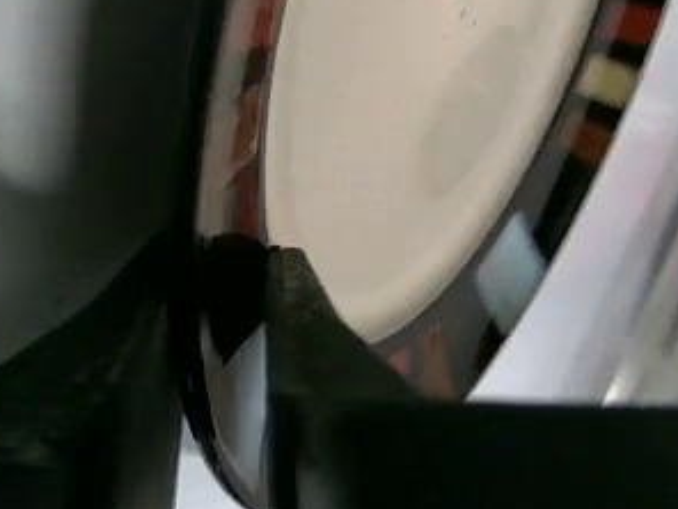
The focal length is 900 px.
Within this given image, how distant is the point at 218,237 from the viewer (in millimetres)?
120

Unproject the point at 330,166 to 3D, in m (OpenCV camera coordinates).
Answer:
(-0.002, -0.017, 0.174)

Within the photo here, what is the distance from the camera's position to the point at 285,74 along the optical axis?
0.479 feet

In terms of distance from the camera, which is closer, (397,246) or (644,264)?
(397,246)

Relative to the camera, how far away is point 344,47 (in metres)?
0.159

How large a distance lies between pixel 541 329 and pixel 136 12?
35.1 centimetres

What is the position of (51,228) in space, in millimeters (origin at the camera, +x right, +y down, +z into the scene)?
(-40, -4, 122)

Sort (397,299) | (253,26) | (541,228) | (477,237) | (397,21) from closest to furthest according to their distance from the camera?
1. (253,26)
2. (397,21)
3. (397,299)
4. (477,237)
5. (541,228)

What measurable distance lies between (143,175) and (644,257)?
56.4cm

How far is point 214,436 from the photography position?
13.6 centimetres

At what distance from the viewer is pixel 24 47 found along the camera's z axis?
0.343 feet

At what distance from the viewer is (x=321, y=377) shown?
0.090 m

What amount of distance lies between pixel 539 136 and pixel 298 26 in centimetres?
13.9

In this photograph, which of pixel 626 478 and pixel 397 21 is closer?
pixel 626 478

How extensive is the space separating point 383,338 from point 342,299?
2.5 cm

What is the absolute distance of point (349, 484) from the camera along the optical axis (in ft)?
0.112

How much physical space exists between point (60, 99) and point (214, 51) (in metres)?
0.025

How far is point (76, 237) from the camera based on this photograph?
0.418 ft

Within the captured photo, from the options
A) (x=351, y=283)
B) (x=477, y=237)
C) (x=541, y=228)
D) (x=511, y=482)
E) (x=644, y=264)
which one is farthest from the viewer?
(x=644, y=264)

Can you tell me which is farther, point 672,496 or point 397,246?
point 397,246

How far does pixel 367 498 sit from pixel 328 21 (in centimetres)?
12.8

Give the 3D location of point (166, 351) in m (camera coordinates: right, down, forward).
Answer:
(-0.022, 0.012, 0.113)

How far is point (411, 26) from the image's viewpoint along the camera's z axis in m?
0.178
